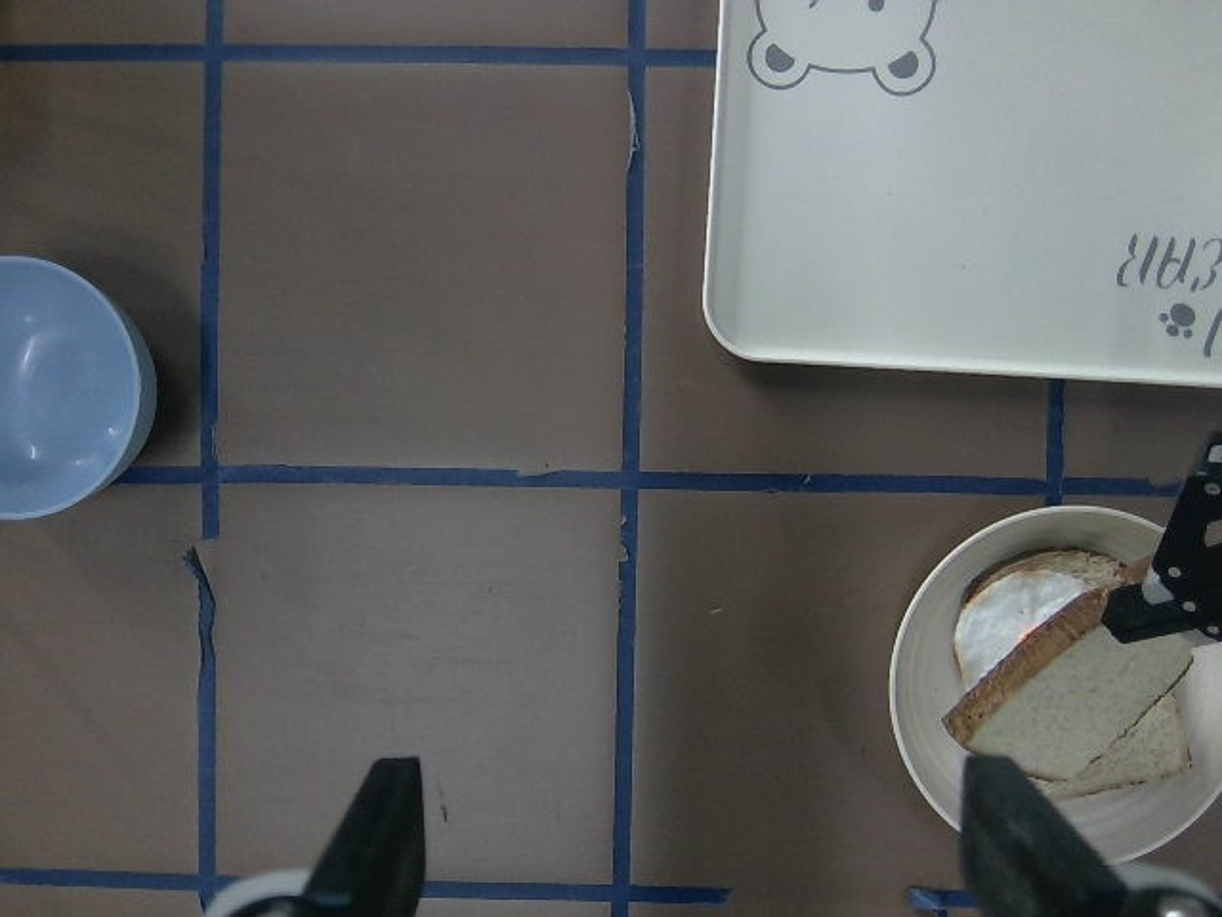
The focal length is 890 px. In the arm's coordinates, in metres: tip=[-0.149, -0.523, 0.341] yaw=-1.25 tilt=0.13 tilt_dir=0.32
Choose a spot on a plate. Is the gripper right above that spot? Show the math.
Plate: pixel (1127, 822)
Going straight down, the gripper lands at: (643, 575)
Error right in the image ~ 0.265 m
Error up in the image ~ -0.140 m
Image right, in the arm's axes = (cos(yaw), sin(yaw)) = (cos(-1.25), sin(-1.25)) = (0.315, -0.949)
Image up, in the arm's axes = (-sin(yaw), cos(yaw)) = (0.949, 0.315)
Move = error right * image right + error up * image up = 0.265 * (0.315, -0.949) + (-0.140) * (0.949, 0.315) = (-0.049, -0.296) m
Goal = tip + move = (-0.149, -0.523) + (-0.049, -0.296) = (-0.198, -0.819) m
Distance to move = sqrt((-0.049)**2 + (-0.296)**2) = 0.300 m
Lined up (within 0.02 m)? 0.300 >= 0.02, so no
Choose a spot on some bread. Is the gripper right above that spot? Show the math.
Bread: pixel (1072, 688)
Going straight down, the gripper lands at: (643, 575)
Error right in the image ~ 0.219 m
Error up in the image ~ -0.057 m
Image right, in the arm's axes = (cos(yaw), sin(yaw)) = (cos(-1.25), sin(-1.25)) = (0.315, -0.949)
Image up, in the arm's axes = (-sin(yaw), cos(yaw)) = (0.949, 0.315)
Move = error right * image right + error up * image up = 0.219 * (0.315, -0.949) + (-0.057) * (0.949, 0.315) = (0.015, -0.226) m
Goal = tip + move = (-0.149, -0.523) + (0.015, -0.226) = (-0.134, -0.749) m
Distance to move = sqrt(0.015**2 + (-0.226)**2) = 0.226 m
Lined up (within 0.02 m)? 0.226 >= 0.02, so no
